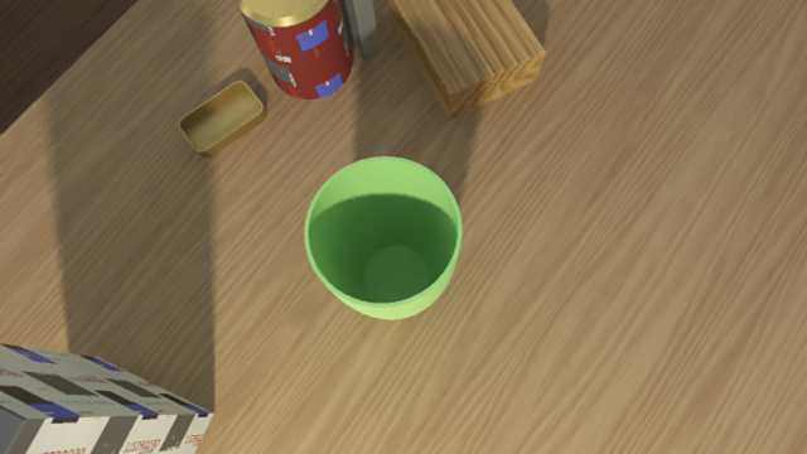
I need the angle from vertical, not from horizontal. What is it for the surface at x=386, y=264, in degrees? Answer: 90°
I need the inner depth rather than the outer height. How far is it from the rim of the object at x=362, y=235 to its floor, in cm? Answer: 12.8 cm
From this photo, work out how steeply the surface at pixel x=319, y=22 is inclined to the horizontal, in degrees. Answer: 90°
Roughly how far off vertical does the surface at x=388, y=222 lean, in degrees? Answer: 12°
